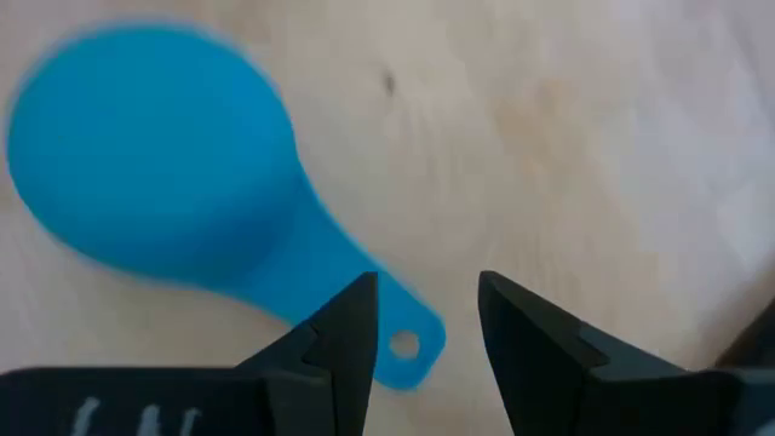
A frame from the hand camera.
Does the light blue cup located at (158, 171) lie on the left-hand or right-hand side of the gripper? left
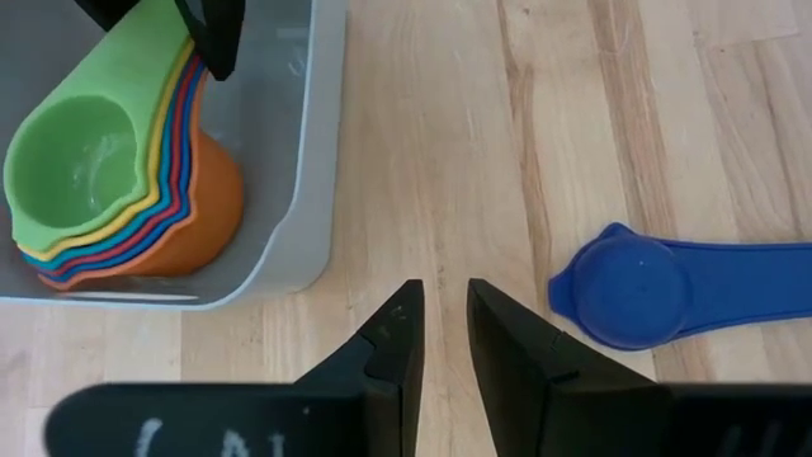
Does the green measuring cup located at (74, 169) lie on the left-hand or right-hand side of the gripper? left
